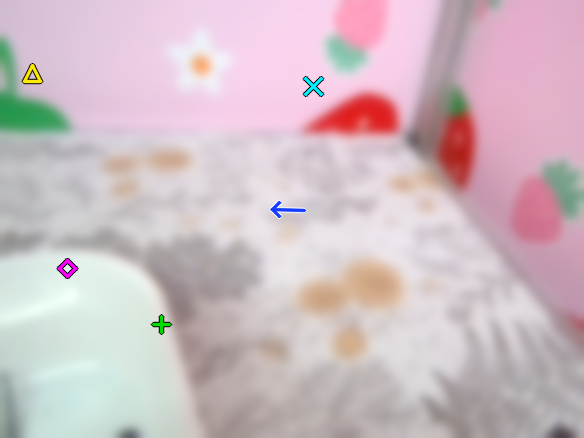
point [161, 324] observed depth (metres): 0.166
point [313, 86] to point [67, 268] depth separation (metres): 0.278
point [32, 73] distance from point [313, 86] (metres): 0.275
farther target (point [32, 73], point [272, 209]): point [32, 73]
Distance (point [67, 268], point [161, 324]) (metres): 0.060
